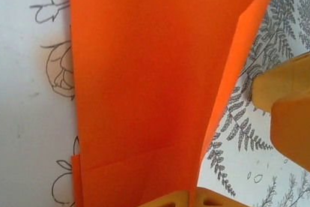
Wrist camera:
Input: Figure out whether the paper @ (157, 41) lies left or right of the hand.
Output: left
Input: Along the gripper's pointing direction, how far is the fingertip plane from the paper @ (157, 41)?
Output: 3.1 cm
